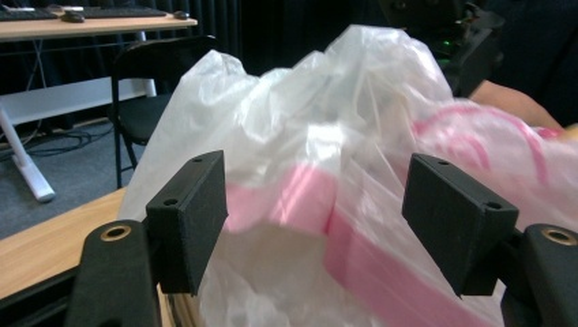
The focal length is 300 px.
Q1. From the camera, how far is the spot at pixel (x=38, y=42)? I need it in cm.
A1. 148.8 centimeters.

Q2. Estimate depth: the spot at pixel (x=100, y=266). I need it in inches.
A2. 2.3 inches.

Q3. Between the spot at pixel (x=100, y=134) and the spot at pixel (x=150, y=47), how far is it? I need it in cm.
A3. 127.1 centimeters.

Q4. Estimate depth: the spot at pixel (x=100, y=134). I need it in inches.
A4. 76.0 inches.

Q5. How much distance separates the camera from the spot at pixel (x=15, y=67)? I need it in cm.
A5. 146.9 centimeters.

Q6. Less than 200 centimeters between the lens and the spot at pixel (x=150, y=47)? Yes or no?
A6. Yes.

